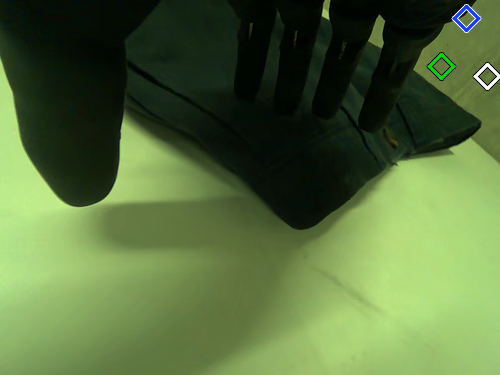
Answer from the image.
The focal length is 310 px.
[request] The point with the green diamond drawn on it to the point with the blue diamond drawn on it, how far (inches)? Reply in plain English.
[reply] In the real scene, the point with the green diamond drawn on it and the point with the blue diamond drawn on it are separated by 3.2 inches, point to point.
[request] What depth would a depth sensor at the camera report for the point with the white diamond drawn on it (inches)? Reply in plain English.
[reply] The point with the white diamond drawn on it has a depth from the camera of 20.4 inches.
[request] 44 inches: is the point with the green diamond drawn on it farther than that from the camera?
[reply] nope
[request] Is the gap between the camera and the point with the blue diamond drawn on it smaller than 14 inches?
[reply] nope
